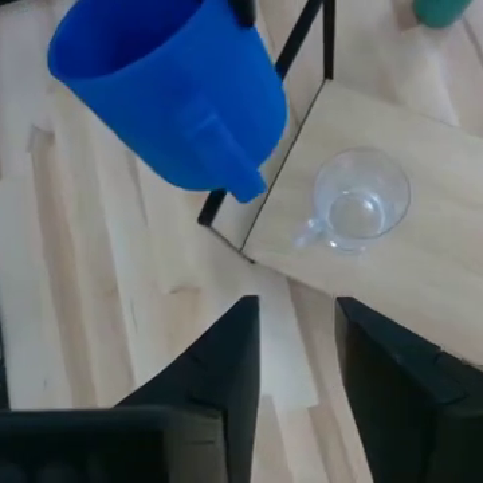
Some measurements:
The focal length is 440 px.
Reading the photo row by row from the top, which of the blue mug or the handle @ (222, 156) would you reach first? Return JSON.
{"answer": "the blue mug"}
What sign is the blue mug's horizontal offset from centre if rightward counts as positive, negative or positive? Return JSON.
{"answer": "negative"}
